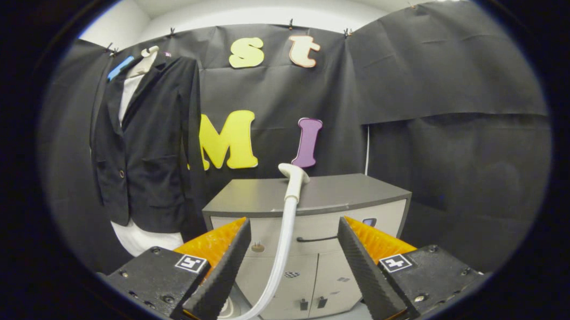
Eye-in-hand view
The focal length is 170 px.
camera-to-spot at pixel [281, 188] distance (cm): 53
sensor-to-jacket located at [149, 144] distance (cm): 36
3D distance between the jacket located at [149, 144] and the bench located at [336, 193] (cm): 55
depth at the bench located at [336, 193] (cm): 47
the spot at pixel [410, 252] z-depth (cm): 6
